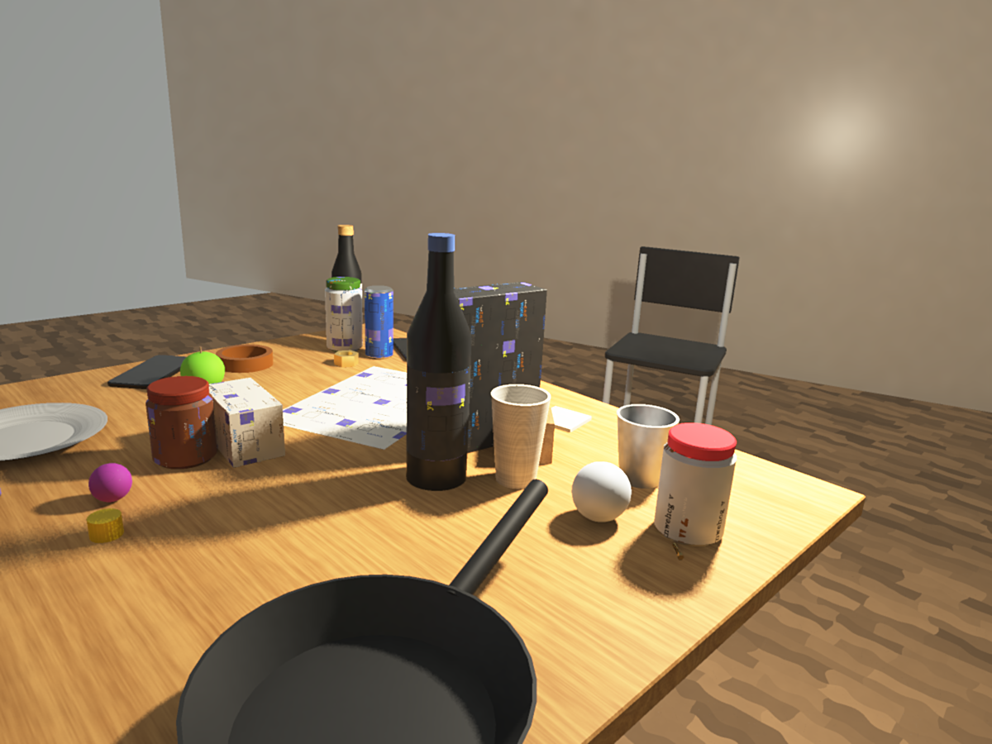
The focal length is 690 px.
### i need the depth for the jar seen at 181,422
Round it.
0.8 m

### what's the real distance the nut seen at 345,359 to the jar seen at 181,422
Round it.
0.4 m

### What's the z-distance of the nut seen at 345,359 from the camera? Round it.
1.3 m

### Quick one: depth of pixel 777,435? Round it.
3.3 m

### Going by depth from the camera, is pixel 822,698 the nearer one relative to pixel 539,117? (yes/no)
Yes

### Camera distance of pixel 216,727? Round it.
0.5 m

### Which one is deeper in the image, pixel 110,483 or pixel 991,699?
Pixel 991,699

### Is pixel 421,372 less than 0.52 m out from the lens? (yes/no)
No

